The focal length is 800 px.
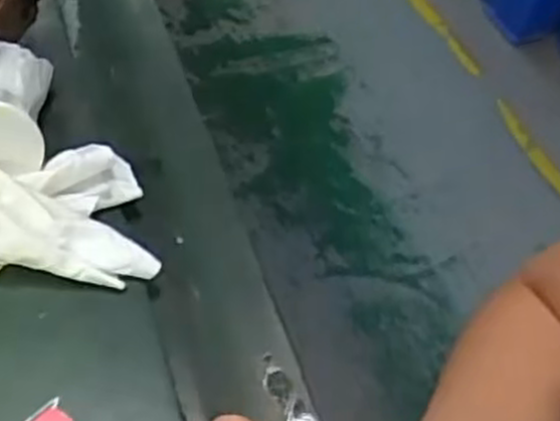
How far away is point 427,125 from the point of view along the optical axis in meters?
1.546

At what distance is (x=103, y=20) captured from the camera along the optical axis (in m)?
0.498

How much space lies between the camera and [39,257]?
355 millimetres

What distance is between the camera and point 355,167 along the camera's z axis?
145.5 centimetres

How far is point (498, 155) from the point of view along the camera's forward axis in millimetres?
1510

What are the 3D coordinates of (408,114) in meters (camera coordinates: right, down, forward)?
(0.215, -0.172, 1.555)

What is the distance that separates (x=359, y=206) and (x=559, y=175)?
319 millimetres

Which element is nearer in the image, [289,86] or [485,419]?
[485,419]

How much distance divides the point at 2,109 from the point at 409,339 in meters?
0.985

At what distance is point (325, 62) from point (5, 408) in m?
1.341

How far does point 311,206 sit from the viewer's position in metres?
1.395

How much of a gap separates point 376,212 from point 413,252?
0.289 feet

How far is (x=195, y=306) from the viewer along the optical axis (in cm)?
39.4

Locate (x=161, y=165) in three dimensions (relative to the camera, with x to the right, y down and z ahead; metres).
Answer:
(-0.065, -0.024, 0.437)

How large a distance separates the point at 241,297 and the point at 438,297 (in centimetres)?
97.1

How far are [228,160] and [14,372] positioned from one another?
3.513 ft

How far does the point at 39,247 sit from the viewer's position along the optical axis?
0.355 m

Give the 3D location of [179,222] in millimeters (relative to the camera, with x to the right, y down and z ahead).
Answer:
(-53, 6, 418)

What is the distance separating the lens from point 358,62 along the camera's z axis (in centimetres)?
161.9
